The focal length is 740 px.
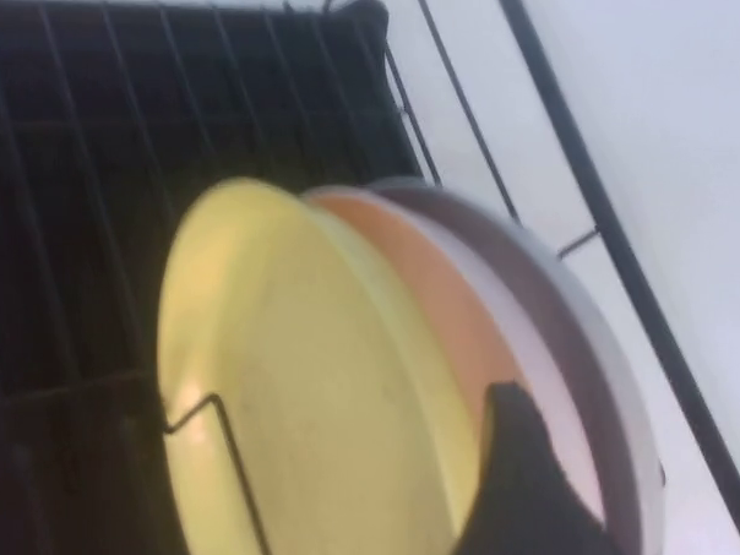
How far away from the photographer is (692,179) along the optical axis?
298mm

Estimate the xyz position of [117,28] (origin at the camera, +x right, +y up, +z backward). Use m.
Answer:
(-0.135, 0.133, -0.401)

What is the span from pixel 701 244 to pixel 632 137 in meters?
0.055

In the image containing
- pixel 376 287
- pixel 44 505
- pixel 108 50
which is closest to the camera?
pixel 376 287

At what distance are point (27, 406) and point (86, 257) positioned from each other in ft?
0.235

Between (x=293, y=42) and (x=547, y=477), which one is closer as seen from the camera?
(x=547, y=477)

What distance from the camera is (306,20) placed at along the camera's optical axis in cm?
45.4

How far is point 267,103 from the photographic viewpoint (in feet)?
1.380

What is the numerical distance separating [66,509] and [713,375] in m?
0.262

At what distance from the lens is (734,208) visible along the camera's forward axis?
28.4 cm

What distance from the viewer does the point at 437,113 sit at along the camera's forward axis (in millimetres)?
425

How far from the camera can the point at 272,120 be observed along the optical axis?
0.417m

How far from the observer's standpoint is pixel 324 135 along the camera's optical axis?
42.8cm

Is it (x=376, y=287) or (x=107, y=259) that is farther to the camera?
(x=107, y=259)

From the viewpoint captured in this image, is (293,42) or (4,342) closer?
(4,342)

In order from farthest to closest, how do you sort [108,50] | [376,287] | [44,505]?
[108,50]
[44,505]
[376,287]

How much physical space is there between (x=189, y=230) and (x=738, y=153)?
204 mm

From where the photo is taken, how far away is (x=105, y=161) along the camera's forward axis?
0.361 metres

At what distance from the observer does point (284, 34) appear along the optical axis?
0.444m

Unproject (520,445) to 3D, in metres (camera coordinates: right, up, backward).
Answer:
(0.018, -0.021, -0.091)

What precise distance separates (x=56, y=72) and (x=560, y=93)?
0.246m

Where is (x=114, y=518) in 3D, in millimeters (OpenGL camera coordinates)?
(-102, -97, -297)

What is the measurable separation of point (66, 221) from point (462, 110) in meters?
0.211
